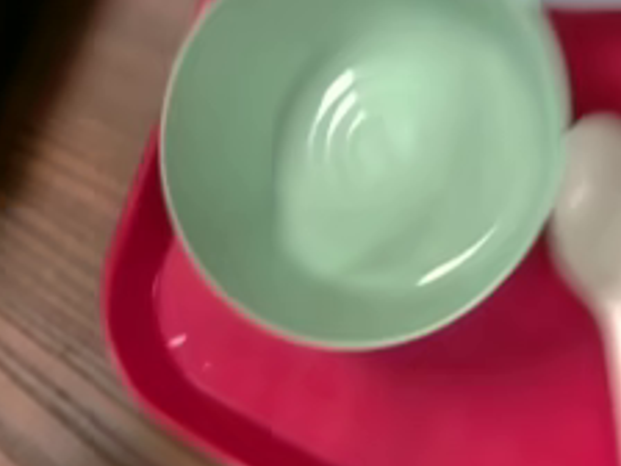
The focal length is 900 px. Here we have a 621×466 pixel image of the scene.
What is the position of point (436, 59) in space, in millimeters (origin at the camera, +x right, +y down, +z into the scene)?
(39, -54, 288)

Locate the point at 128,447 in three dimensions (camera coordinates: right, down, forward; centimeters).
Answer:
(-6.9, 8.2, 33.5)

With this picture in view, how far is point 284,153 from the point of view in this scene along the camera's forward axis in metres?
0.305

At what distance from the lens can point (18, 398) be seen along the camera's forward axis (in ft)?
1.166

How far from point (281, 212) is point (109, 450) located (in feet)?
0.388

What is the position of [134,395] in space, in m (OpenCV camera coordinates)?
(-0.063, 0.058, 0.316)

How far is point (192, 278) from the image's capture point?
1.066 ft

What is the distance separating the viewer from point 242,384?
1.036 ft

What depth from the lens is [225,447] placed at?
1.007ft

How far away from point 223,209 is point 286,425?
8.0cm

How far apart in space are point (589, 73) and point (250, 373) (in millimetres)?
148

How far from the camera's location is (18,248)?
0.357 meters

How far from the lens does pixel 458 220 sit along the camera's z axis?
28.3 cm

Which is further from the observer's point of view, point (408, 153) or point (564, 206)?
point (408, 153)

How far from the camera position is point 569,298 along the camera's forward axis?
0.274m

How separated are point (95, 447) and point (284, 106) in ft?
0.494

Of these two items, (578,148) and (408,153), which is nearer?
(578,148)

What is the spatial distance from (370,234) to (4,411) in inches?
6.82

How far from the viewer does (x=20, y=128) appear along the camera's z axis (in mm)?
358

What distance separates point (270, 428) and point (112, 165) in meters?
0.116
